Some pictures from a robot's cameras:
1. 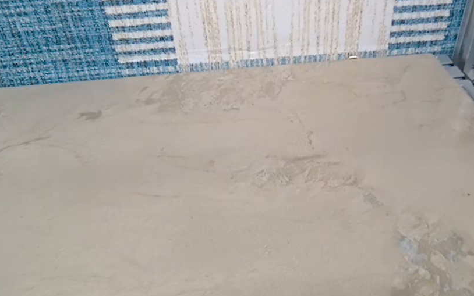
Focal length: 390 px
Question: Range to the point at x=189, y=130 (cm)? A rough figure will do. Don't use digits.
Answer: thirty-seven centimetres

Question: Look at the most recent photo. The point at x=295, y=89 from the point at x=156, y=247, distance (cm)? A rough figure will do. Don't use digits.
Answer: twenty-two centimetres

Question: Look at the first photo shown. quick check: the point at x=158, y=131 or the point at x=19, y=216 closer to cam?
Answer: the point at x=19, y=216

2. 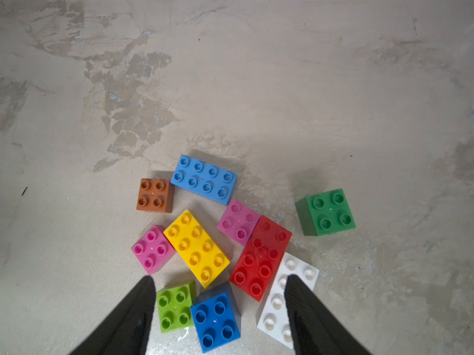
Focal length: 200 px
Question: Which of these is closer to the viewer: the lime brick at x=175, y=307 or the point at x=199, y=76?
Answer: the lime brick at x=175, y=307

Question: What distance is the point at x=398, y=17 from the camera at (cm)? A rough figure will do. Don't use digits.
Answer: twenty-seven centimetres

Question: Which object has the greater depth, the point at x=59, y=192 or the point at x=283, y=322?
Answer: the point at x=59, y=192

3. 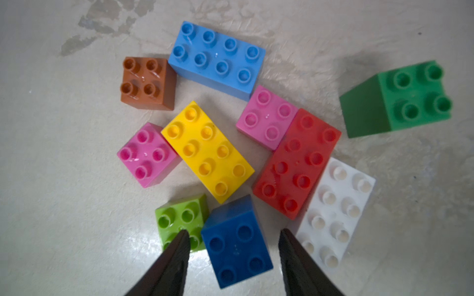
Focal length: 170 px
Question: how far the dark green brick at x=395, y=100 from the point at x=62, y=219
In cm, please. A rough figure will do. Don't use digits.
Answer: twenty-five centimetres

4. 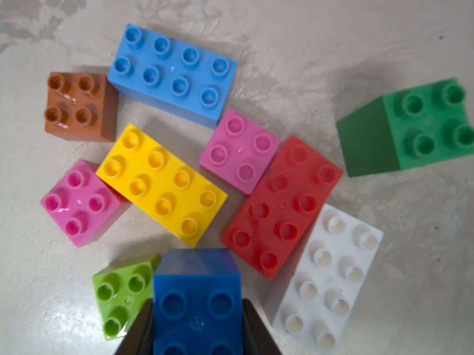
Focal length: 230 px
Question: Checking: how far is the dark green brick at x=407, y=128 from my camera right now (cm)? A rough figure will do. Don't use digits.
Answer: eleven centimetres

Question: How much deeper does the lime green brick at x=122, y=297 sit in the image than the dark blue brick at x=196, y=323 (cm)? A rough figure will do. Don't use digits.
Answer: three centimetres

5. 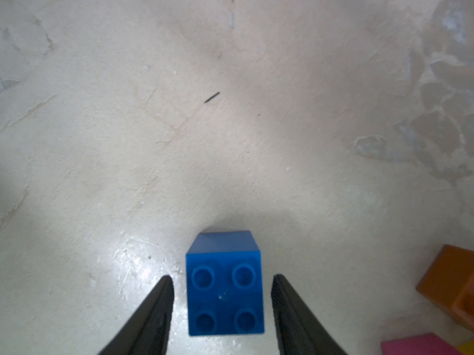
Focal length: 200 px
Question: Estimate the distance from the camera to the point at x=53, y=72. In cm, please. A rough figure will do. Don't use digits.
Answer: twelve centimetres

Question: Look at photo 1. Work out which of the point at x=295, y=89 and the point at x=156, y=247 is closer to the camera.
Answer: the point at x=156, y=247

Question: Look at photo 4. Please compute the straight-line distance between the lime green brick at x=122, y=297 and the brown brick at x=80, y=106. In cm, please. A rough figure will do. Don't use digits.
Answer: ten centimetres

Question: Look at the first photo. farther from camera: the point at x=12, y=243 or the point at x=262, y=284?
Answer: the point at x=12, y=243

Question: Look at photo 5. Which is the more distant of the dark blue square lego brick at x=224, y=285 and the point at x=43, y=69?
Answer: the point at x=43, y=69

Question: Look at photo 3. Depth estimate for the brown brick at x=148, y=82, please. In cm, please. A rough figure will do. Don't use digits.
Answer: twelve centimetres

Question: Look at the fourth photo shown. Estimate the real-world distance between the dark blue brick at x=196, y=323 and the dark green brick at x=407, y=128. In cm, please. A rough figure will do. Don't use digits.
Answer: eleven centimetres

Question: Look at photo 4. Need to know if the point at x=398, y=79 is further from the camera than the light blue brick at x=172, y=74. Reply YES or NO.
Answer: YES

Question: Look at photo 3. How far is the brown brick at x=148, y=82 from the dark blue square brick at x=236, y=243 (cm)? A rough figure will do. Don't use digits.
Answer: eleven centimetres

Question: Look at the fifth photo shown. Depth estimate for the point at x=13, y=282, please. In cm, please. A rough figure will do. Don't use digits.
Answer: eleven centimetres

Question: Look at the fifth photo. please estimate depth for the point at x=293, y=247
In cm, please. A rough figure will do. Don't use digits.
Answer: twelve centimetres

